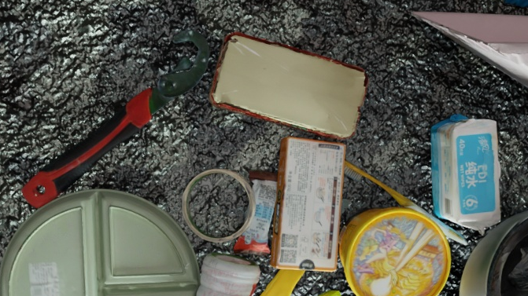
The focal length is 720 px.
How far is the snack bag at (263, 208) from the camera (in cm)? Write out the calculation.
Opposite edges: (260, 170), (251, 253)
Physical size ≈ 9.9 cm
Size in the image = sqrt((260 - 251)^2 + (253 - 170)^2) = 83 px
Depth = focal length * physical size / size in the image = 720 * 9.9 / 83 = 85.9 cm
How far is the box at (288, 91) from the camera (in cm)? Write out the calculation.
Opposite edges: (217, 64), (362, 104)
Physical size ≈ 17.1 cm
Size in the image = sqrt((362 - 217)^2 + (104 - 64)^2) = 150 px
Depth = focal length * physical size / size in the image = 720 * 17.1 / 150 = 82.1 cm
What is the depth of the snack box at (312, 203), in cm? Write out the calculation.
Opposite edges: (312, 139), (302, 269)
Physical size ≈ 15.4 cm
Size in the image = sqrt((312 - 302)^2 + (269 - 139)^2) = 130 px
Depth = focal length * physical size / size in the image = 720 * 15.4 / 130 = 85.3 cm
